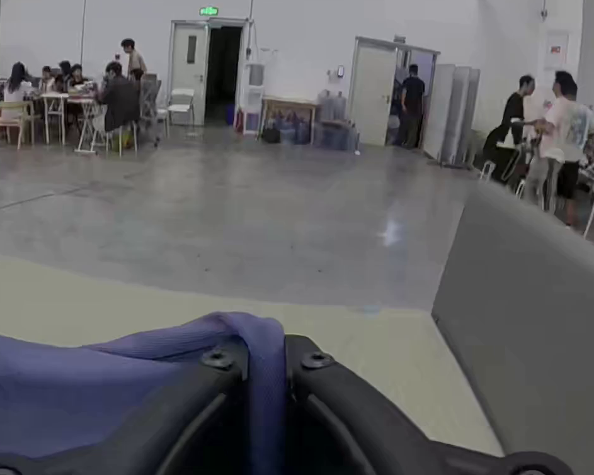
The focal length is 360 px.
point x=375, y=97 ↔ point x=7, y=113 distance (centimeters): 634
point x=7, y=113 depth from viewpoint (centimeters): 365
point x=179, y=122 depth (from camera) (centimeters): 643
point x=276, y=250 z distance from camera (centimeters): 261
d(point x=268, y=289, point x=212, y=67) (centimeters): 563
